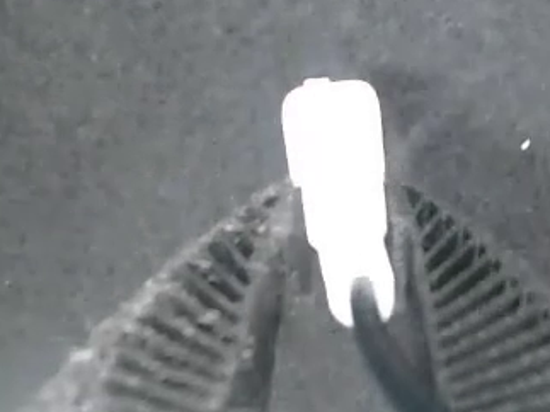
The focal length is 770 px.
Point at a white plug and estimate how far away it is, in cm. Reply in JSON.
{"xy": [331, 116], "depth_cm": 11.9}
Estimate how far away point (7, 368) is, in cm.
14.5
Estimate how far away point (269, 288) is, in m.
0.105
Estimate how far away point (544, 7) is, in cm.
12.2
